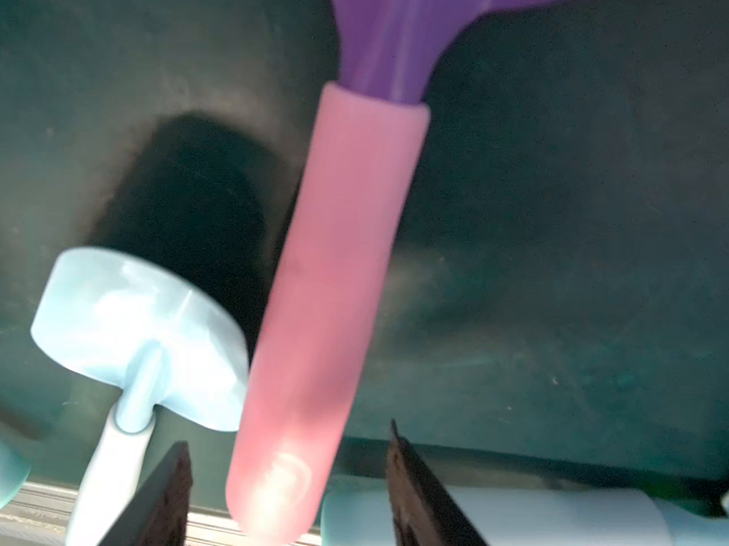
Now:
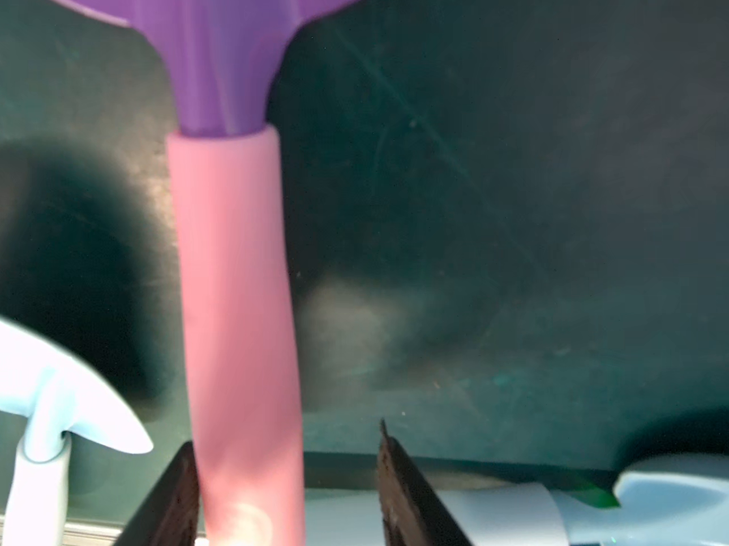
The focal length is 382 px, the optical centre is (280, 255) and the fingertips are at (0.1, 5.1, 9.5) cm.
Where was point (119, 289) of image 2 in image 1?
[247, 266]
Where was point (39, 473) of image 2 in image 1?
[124, 444]
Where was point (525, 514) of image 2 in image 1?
[622, 519]
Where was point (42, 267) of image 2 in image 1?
[176, 238]
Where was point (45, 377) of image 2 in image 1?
[148, 349]
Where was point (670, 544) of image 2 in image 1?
out of view
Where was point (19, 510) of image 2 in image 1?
[98, 479]
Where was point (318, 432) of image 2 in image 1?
[414, 420]
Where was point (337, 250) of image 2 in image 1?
[489, 237]
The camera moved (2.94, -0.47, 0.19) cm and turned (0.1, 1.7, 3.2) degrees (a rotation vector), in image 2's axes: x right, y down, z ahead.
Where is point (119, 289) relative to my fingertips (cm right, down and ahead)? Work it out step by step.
Match in image 1: (247, 266)
Lens distortion: small
Without the rotation = (247, 266) rotated by (-0.1, -1.7, -3.2) degrees = (236, 269)
Parallax in x = 236 - 119 = 117 px
Pixels from centre = 236 - 280 = -44 px
Depth = (focal length * move right - pixels from centre * move ahead) / parallax = (382 * 2.94 - (-44) * 0.19) / 117 = (1123.08 - (-8.36)) / 117 = 1131.44 / 117 = 9.7 cm
Right of the camera = (x - centre x) * depth / focal length = (119 - 280) * 9.7 / 382 = -4.1 cm
Down from the camera = (y - centre y) * depth / focal length = (289 - 255) * 9.7 / 382 = 0.9 cm
From the fingertips = (right, down, depth) - fingertips = (-4.1, 0.9, 9.7) - (0.1, 5.1, 9.5) = (-4.2, -4.2, 0.2) cm
Would the fingertips close on that exact spot? no
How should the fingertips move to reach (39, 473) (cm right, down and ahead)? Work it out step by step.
Match in image 1: (124, 444)
Lens distortion: small
Without the rotation = (124, 444) rotated by (-0.1, -1.7, -3.2) degrees = (121, 456)
Parallax in x = 121 - 39 = 82 px
Pixels from centre = 121 - 280 = -159 px
Depth = (focal length * move right - pixels from centre * move ahead) / parallax = (382 * 2.94 - (-159) * 0.19) / 82 = (1123.08 - (-30.21)) / 82 = 1153.29 / 82 = 14.1 cm
Right of the camera ~ -9.0 cm
Down from the camera ~ 7.6 cm
From the fingertips = (right, down, depth) - fingertips = (-9.0, 7.6, 14.1) - (0.1, 5.1, 9.5) = (-9.1, 2.5, 4.6) cm
Would the fingertips close on that exact spot? no
